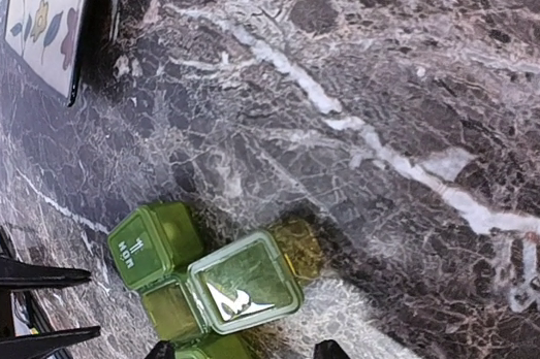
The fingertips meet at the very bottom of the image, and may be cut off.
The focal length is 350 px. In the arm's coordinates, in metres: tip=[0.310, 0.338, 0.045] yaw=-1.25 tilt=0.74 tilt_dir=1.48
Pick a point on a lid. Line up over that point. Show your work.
Lid: at (245, 283)
Going straight down, the gripper lands at: (305, 312)
Error right in the picture: about -0.014 m
Error up in the picture: about 0.014 m
Picture right, in the arm's axes = (cos(yaw), sin(yaw)) = (cos(-1.25), sin(-1.25)) = (0.315, -0.949)
Picture up, in the arm's axes = (-sin(yaw), cos(yaw)) = (0.949, 0.315)
Move = error right * picture right + error up * picture up = -0.014 * (0.315, -0.949) + 0.014 * (0.949, 0.315) = (0.009, 0.018) m
Goal = tip + move = (0.310, 0.338) + (0.009, 0.018) = (0.319, 0.356) m
Distance to move = sqrt(0.009^2 + 0.018^2) = 0.02012 m
Lined up to begin with (within 0.02 m)? 0.02012 >= 0.02, so no
